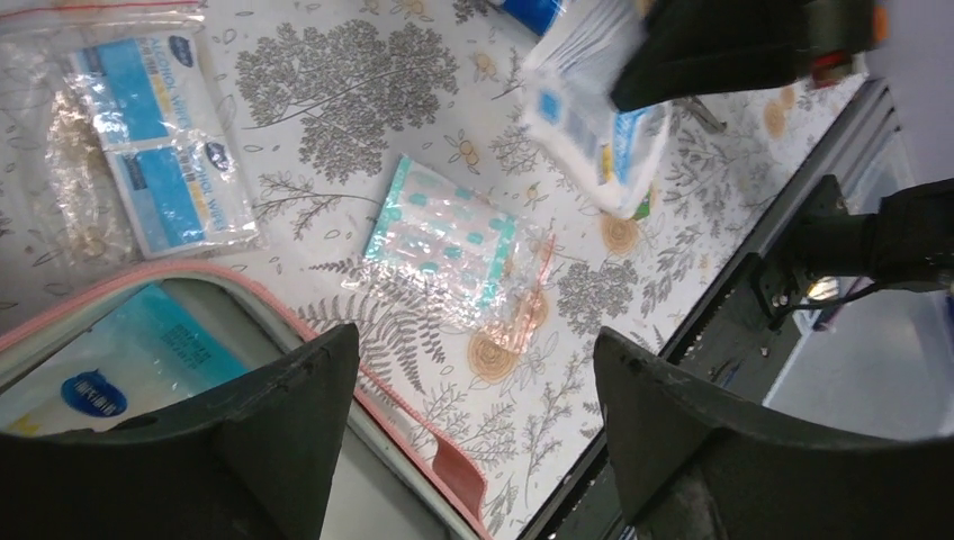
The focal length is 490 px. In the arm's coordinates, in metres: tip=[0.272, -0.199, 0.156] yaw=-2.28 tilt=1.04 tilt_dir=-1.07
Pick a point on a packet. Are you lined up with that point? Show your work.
Packet: at (604, 143)
Going straight down, the gripper lands at: (343, 322)
Error right in the picture ≈ 0.095 m
Error up in the picture ≈ 0.088 m
Picture right, in the arm's axes = (cos(yaw), sin(yaw)) = (cos(-2.28), sin(-2.28)) = (-0.651, -0.759)
Picture up, in the arm's axes = (-sin(yaw), cos(yaw)) = (0.759, -0.651)
Move = error right * picture right + error up * picture up = 0.095 * (-0.651, -0.759) + 0.088 * (0.759, -0.651) = (0.005, -0.129) m
Target = tip + move = (0.272, -0.199) + (0.005, -0.129) = (0.277, -0.328) m
Distance to move = sqrt(0.005^2 + (-0.129)^2) = 0.129 m
Lined up (within 0.02 m)? 0.129 >= 0.02, so no
